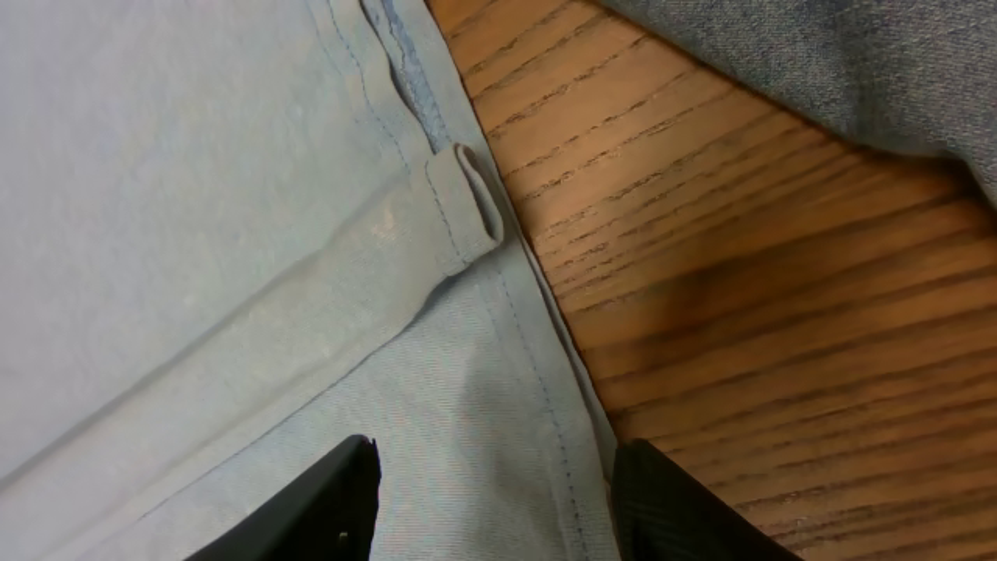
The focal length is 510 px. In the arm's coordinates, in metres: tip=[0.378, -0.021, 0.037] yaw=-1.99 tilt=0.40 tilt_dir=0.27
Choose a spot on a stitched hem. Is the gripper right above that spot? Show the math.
Stitched hem: at (536, 388)
Spot straight below the gripper: (536, 387)
Gap right in the image ~ 0.000 m
Gap up in the image ~ 0.000 m
Image right, in the arm's axes = (cos(yaw), sin(yaw)) = (cos(-1.99), sin(-1.99)) = (-0.407, -0.913)
Image up, in the arm's axes = (-sin(yaw), cos(yaw)) = (0.913, -0.407)
Move = gap right * image right + gap up * image up = 0.000 * (-0.407, -0.913) + 0.000 * (0.913, -0.407) = (0.000, 0.000) m
New position = tip + move = (0.378, -0.021) + (0.000, 0.000) = (0.378, -0.021) m
Distance to move = sqrt(0.000**2 + 0.000**2) = 0.000 m
Lined up (within 0.02 m)? 0.000 < 0.02, so yes
